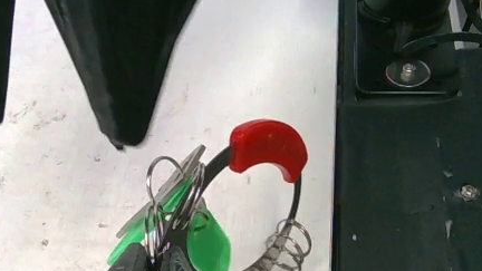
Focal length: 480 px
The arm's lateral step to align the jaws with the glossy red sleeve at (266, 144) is 38 millimetres to the right.
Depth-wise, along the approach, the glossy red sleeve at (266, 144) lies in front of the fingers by 44 millimetres.
